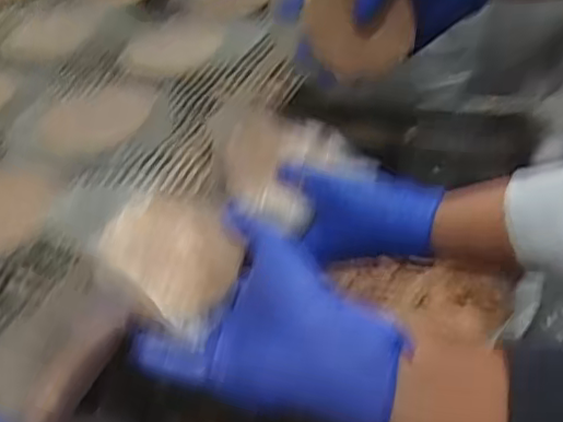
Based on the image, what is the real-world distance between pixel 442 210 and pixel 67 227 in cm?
23.6

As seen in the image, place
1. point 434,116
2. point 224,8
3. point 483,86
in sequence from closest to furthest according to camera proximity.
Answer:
point 224,8 → point 434,116 → point 483,86

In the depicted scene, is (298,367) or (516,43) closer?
(298,367)

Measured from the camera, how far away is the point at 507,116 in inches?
29.90

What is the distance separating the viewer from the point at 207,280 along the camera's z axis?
16.50 inches

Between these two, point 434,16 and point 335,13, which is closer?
point 335,13

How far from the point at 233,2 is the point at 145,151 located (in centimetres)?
24.3

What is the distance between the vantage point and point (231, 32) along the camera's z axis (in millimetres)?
629

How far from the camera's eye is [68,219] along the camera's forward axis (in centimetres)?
42.8

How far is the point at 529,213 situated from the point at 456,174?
0.438 metres

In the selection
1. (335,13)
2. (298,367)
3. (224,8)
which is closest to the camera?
(298,367)

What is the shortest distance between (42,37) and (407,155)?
1.368 ft

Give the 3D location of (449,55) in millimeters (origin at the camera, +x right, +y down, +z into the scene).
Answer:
(229, -212, 933)

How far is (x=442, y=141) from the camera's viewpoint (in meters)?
0.797

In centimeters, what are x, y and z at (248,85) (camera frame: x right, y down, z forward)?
(-2.7, -10.2, 57.0)

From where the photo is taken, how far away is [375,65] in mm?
591

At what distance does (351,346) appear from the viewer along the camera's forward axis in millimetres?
332

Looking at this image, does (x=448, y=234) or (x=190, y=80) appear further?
(x=190, y=80)

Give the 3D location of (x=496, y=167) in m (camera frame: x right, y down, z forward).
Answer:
(0.261, -0.052, 0.827)

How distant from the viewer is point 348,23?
0.547 m

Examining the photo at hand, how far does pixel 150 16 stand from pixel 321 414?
454 millimetres

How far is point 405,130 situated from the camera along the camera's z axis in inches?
32.42

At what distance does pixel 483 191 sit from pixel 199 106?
0.241 m
